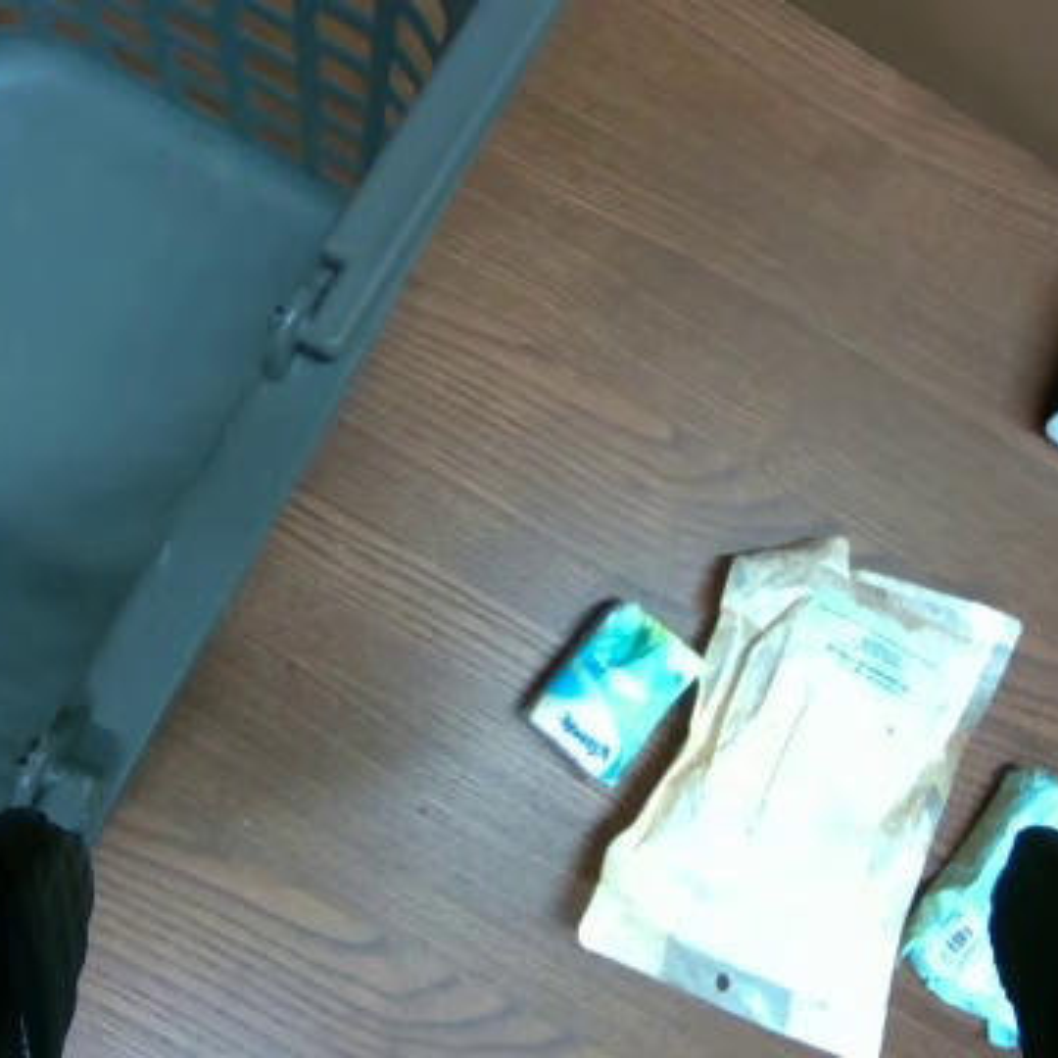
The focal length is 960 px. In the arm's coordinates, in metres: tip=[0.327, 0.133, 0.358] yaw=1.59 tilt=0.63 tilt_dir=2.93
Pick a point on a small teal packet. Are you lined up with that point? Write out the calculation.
Small teal packet: pixel (627, 674)
Going straight down, the gripper lands at: (396, 718)
Gap right in the image: about 0.103 m
Gap up in the image: about 0.021 m
Image right, in the arm's axes = (cos(yaw), sin(yaw)) = (cos(1.59), sin(1.59)) = (-0.019, 1.000)
Image up, in the arm's axes = (-sin(yaw), cos(yaw)) = (-1.000, -0.019)
Move = gap right * image right + gap up * image up = 0.103 * (-0.019, 1.000) + 0.021 * (-1.000, -0.019) = (-0.023, 0.103) m
Target = tip + move = (0.327, 0.133) + (-0.023, 0.103) = (0.304, 0.236) m
Length of the move = sqrt((-0.023)^2 + 0.103^2) = 0.106 m
Lined up (within 0.02 m)? 0.106 >= 0.02, so no
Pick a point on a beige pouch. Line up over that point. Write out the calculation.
Beige pouch: pixel (765, 865)
Going straight down, the gripper lands at: (396, 718)
Gap right in the image: about 0.168 m
Gap up in the image: about -0.065 m
Image right, in the arm's axes = (cos(yaw), sin(yaw)) = (cos(1.59), sin(1.59)) = (-0.019, 1.000)
Image up, in the arm's axes = (-sin(yaw), cos(yaw)) = (-1.000, -0.019)
Move = gap right * image right + gap up * image up = 0.168 * (-0.019, 1.000) + (-0.065) * (-1.000, -0.019) = (0.062, 0.169) m
Target = tip + move = (0.327, 0.133) + (0.062, 0.169) = (0.389, 0.302) m
Length of the move = sqrt(0.062^2 + 0.169^2) = 0.180 m
Lined up to begin with (within 0.02 m)? 0.180 >= 0.02, so no
